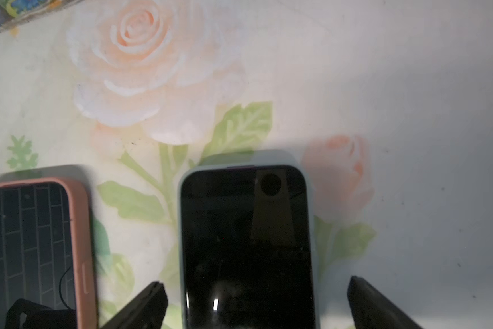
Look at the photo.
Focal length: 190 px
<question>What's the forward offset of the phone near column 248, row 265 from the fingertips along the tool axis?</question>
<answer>0.009 m.</answer>
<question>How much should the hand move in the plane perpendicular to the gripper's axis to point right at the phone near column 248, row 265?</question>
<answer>Left: 0.003 m; up: 0.003 m.</answer>
